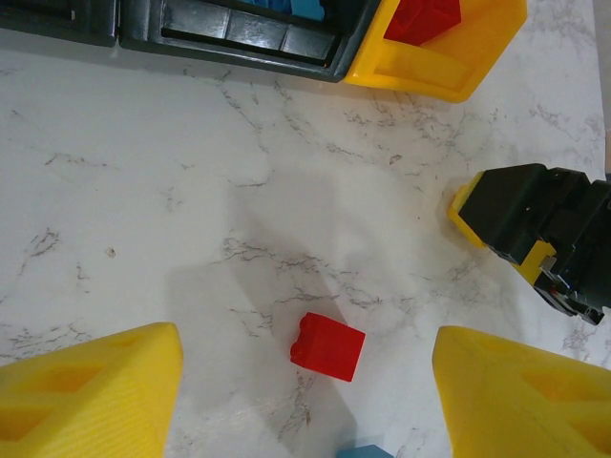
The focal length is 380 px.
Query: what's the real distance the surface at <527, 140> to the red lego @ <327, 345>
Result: approx. 32.3 cm
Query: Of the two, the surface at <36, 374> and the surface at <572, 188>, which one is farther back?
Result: the surface at <572, 188>
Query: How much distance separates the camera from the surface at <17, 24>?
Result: approx. 13.7 cm
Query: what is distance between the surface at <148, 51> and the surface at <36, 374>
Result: approx. 14.3 cm
